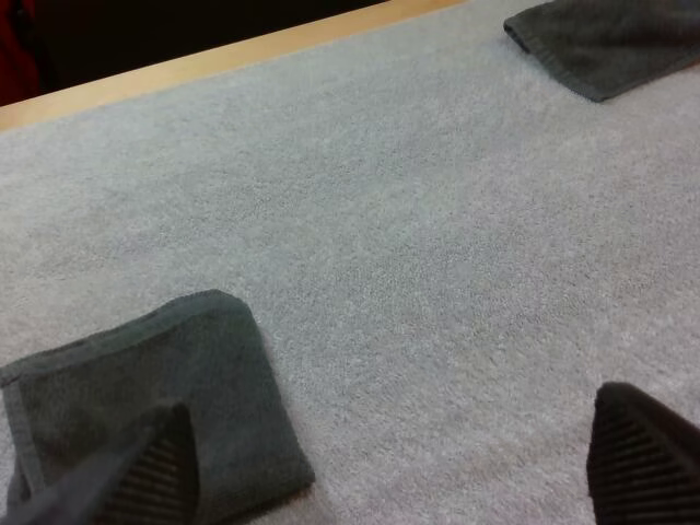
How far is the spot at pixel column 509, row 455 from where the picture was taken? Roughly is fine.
About 34 centimeters
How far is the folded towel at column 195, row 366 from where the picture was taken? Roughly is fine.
About 37 centimeters
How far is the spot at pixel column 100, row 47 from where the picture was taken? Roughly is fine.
About 102 centimeters
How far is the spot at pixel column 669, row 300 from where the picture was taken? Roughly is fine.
About 39 centimeters
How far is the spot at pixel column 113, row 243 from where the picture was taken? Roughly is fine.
About 48 centimeters
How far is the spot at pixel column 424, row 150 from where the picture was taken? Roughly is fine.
About 51 centimeters
